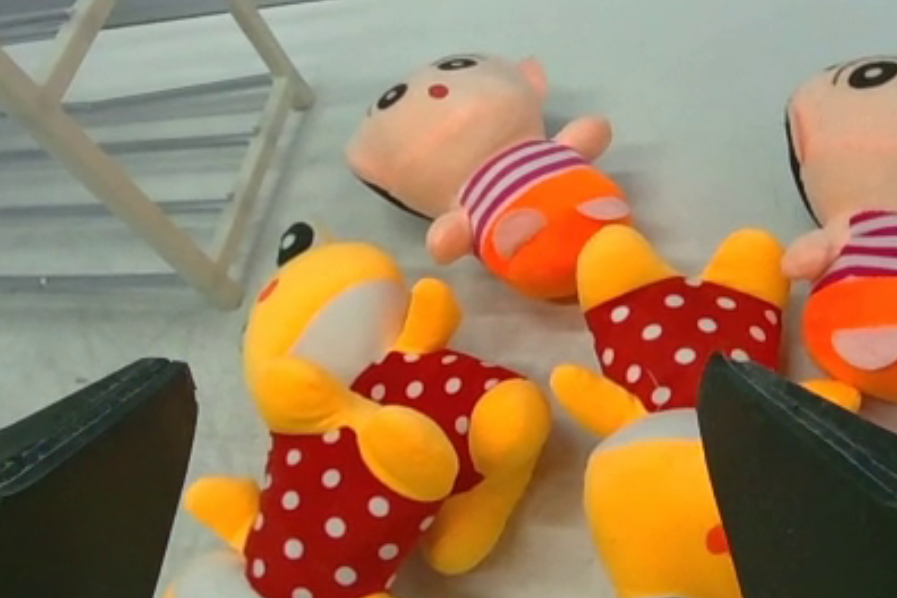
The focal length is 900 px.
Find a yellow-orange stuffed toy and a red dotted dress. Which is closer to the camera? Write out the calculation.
Yellow-orange stuffed toy: at (408, 442), depth ≈ 35.6 cm
Red dotted dress: at (660, 334), depth ≈ 39.6 cm
Comparison: 35.6 < 39.6
Answer: yellow-orange stuffed toy
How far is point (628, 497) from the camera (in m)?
0.337
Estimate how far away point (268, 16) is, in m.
0.750
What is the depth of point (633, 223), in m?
0.469
